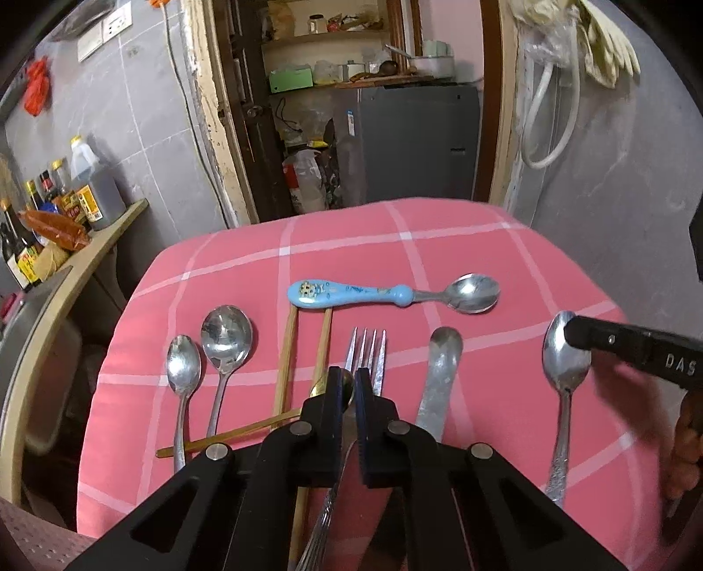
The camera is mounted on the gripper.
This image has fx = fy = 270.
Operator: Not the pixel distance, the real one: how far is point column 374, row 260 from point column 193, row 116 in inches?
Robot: Around 20.6 inches, point to point.
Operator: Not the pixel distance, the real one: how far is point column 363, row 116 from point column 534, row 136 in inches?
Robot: Around 21.1 inches, point to point.
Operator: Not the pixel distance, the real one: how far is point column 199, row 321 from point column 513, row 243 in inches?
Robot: Around 10.8 inches, point to point.
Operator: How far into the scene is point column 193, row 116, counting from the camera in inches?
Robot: About 15.2 inches from the camera.
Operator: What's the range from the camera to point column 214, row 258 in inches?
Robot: Looks like 9.3 inches.
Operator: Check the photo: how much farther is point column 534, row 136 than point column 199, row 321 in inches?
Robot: 10.6 inches, approximately.
